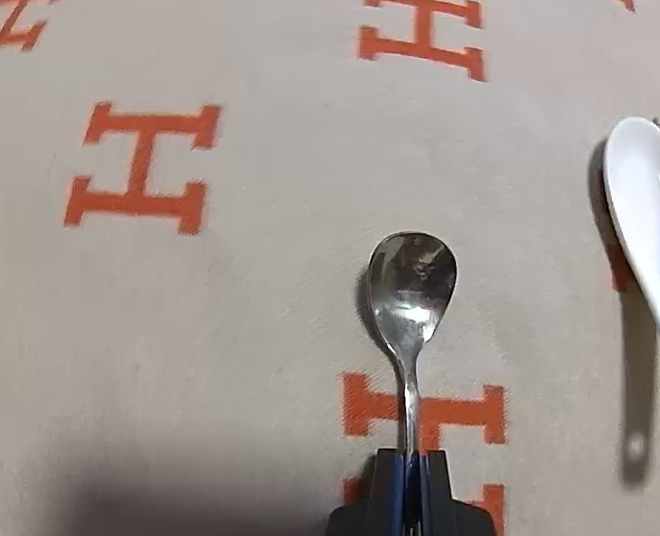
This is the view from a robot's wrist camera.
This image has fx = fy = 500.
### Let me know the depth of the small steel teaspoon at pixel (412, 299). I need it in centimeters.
12.8

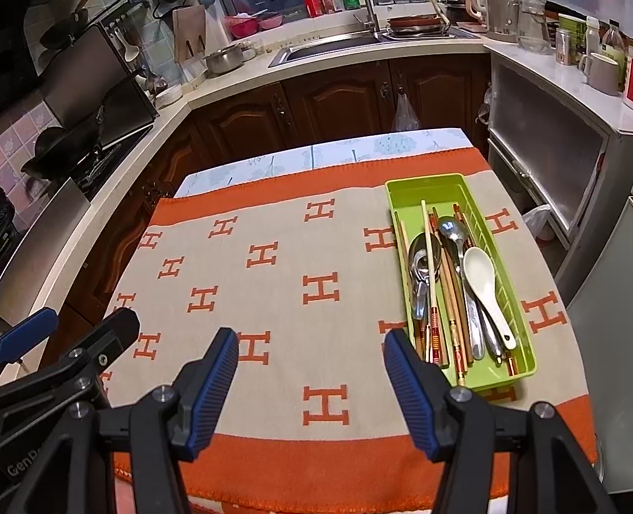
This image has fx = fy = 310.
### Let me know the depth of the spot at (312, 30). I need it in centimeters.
116.4

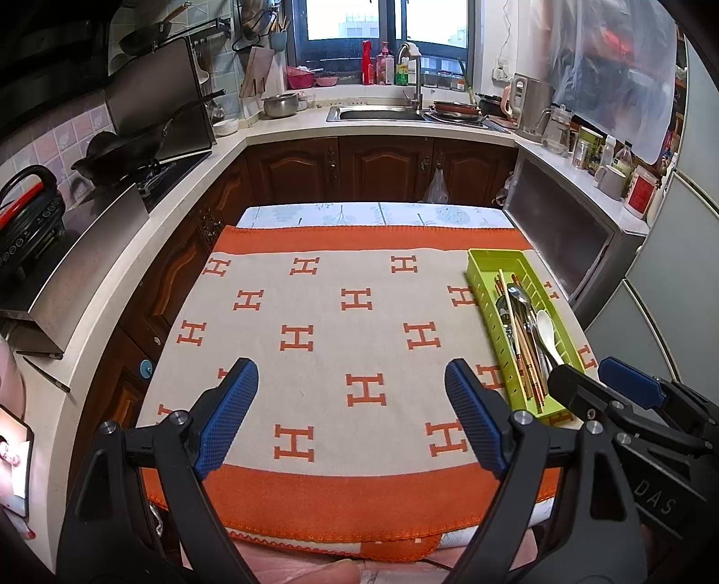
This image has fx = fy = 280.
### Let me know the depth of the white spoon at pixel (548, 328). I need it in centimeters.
33.5

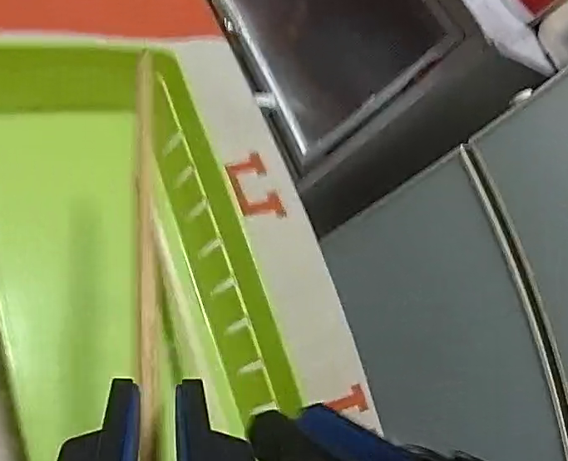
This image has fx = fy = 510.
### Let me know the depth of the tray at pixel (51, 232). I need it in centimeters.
22.1

